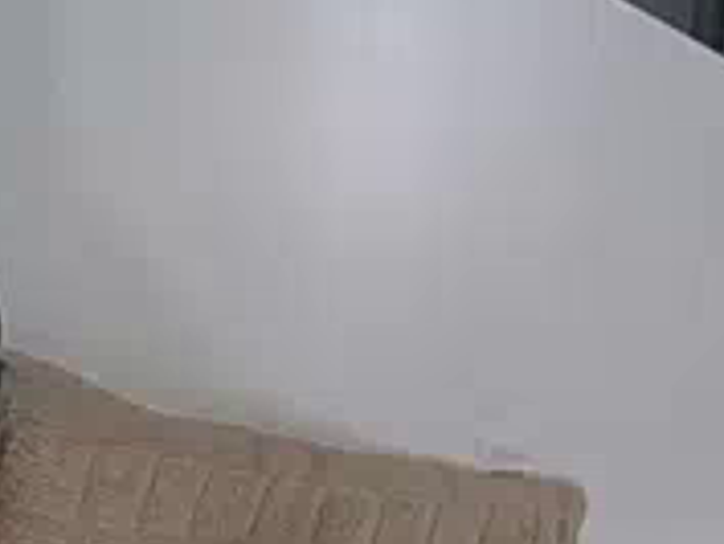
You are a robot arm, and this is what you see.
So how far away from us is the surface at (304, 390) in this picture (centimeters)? approx. 32.5 cm
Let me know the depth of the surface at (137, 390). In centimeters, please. approx. 28.4 cm
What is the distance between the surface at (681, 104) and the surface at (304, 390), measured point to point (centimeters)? approx. 26.4 cm
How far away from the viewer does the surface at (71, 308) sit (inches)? approx. 10.7 in
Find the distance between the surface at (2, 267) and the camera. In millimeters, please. approx. 259 mm
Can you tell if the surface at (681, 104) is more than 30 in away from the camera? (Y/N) N
